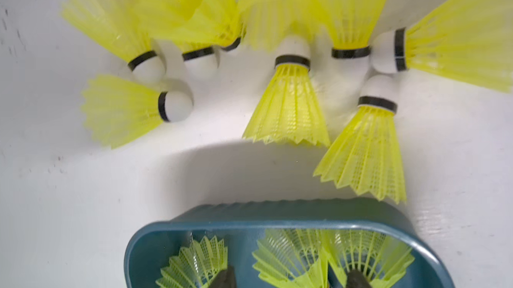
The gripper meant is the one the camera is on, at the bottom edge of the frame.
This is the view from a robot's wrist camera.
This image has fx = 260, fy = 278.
<question>Compute the distance along the gripper's forward axis from the finger tips to the shuttlecocks near <288, 108>.
a. 10.2 centimetres b. 18.0 centimetres</question>
<answer>a.</answer>
<question>What side-to-side motion aligns the claw with the shuttlecocks near <288, 108>?</question>
<answer>right 0.3 centimetres</answer>
<question>Which one, up or down in the camera frame, makes the tool point straight at the shuttlecocks near <288, 108>?
a. up b. down</question>
<answer>a.</answer>
